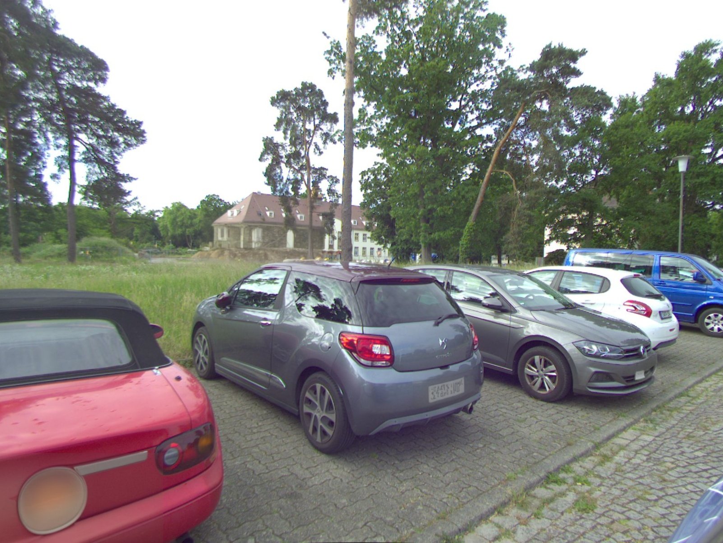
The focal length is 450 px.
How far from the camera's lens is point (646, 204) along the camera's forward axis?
4672 cm

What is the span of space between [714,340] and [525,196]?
3293cm

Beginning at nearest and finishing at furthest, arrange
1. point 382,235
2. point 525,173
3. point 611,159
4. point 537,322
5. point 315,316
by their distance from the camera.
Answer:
point 315,316 < point 537,322 < point 525,173 < point 611,159 < point 382,235

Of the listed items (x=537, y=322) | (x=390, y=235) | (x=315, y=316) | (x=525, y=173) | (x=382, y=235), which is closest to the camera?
(x=315, y=316)

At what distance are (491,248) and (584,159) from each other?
2888 cm

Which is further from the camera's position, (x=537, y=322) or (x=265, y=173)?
(x=265, y=173)

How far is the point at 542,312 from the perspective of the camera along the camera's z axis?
5.30 meters

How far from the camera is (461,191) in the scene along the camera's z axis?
4170 centimetres

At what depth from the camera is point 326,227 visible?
5297 centimetres

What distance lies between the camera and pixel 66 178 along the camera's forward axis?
3859cm

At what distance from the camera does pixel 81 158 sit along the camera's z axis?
4215 cm

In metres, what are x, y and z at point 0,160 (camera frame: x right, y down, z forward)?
(-33.61, -9.93, 41.76)

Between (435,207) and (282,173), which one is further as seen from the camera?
(282,173)

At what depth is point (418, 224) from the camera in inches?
1725

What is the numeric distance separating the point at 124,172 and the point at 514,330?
4460 centimetres

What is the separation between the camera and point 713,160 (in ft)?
157

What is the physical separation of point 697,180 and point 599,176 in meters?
10.5

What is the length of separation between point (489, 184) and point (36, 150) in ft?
139

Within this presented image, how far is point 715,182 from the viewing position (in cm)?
4654

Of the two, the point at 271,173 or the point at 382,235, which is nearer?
the point at 271,173

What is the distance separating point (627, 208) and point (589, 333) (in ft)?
163

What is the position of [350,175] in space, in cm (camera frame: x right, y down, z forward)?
(-46, -397, 1926)

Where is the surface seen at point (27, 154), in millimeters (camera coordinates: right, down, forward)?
(-29667, -10008, 39881)
